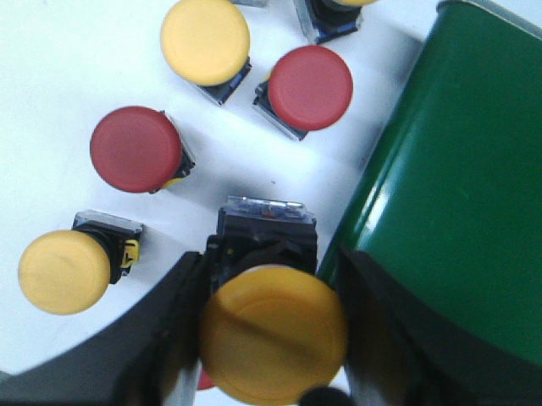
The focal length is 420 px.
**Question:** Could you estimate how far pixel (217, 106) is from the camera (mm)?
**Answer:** 258 mm

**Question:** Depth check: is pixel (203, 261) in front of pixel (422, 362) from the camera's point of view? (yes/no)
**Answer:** No

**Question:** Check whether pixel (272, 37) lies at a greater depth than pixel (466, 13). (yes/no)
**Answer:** Yes

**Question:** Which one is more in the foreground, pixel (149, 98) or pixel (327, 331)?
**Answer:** Pixel (327, 331)

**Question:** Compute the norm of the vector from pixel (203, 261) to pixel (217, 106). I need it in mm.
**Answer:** 159 mm

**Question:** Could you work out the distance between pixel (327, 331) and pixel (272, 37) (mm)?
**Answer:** 199 mm

